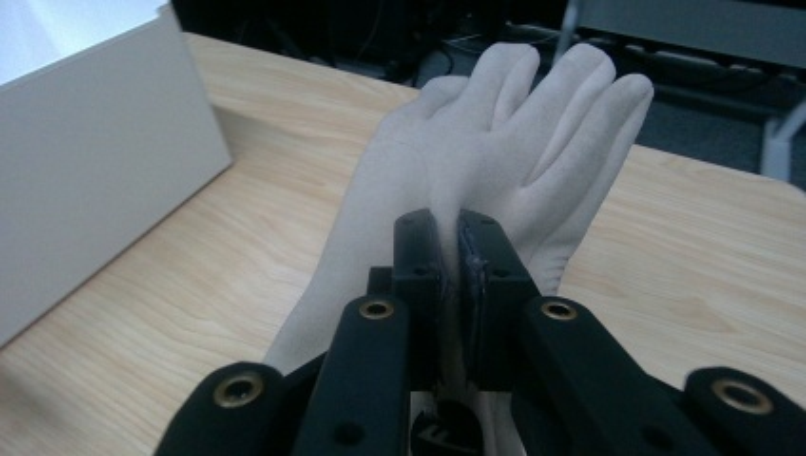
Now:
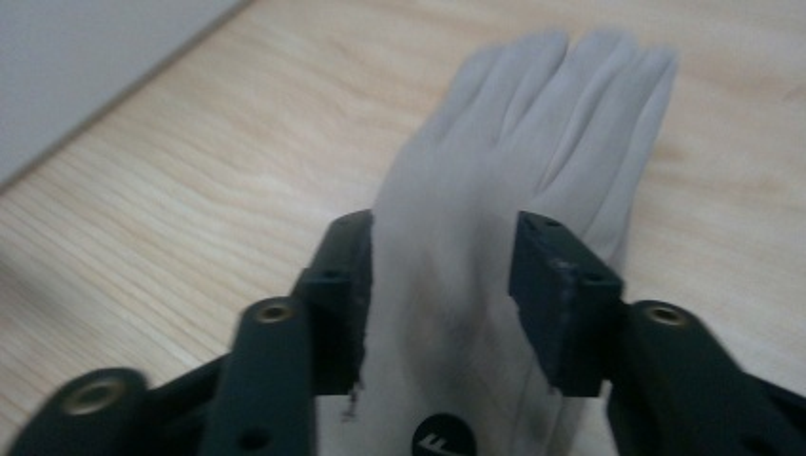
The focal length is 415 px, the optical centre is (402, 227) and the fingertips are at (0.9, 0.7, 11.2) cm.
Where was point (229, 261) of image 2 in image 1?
[182, 383]
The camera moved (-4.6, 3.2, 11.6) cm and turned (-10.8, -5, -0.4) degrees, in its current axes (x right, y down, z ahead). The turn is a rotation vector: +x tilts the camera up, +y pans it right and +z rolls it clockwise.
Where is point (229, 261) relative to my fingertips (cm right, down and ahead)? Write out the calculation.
Match in image 1: (182, 383)
Lens distortion: small, but the parallax is too slight for a reliable depth
Depth ≈ 16.6 cm
Right of the camera = (x - centre x) · depth / focal length = (229 - 402) · 16.6 / 415 = -6.9 cm
Down from the camera = (y - centre y) · depth / focal length = (261 - 227) · 16.6 / 415 = 1.4 cm
From the fingertips = (right, down, depth) - fingertips = (-6.9, 1.4, 16.6) - (0.9, 0.7, 11.2) = (-7.8, 0.7, 5.4) cm
Between the fingers? no
